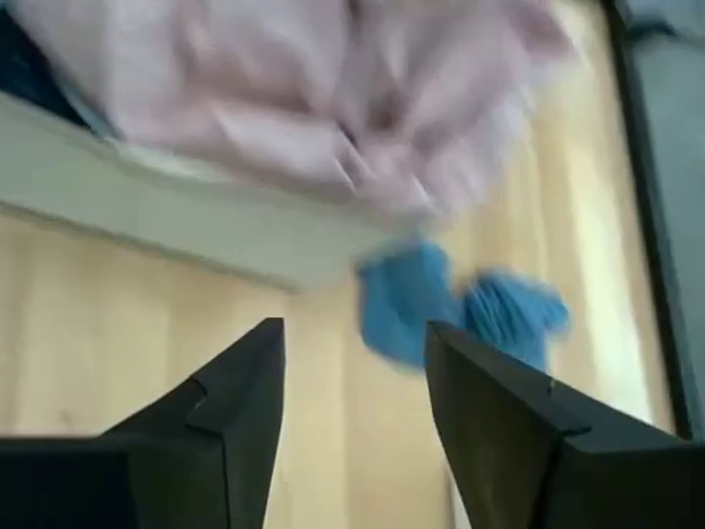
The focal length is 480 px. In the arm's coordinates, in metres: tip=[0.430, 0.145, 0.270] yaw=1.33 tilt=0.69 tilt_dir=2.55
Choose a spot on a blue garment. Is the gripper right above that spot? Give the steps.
Blue garment: pixel (508, 310)
Spot straight below the gripper: (225, 386)
Error right in the picture ≈ 0.237 m
Error up in the picture ≈ 0.064 m
Picture right, in the arm's axes = (cos(yaw), sin(yaw)) = (cos(1.33), sin(1.33)) = (0.238, 0.971)
Picture up, in the arm's axes = (-sin(yaw), cos(yaw)) = (-0.971, 0.238)
Move = error right * picture right + error up * picture up = 0.237 * (0.238, 0.971) + 0.064 * (-0.971, 0.238) = (-0.006, 0.245) m
New position = tip + move = (0.430, 0.145) + (-0.006, 0.245) = (0.424, 0.390) m
Distance to move = sqrt((-0.006)^2 + 0.245^2) = 0.245 m
Lined up (within 0.02 m)? 0.245 >= 0.02, so no
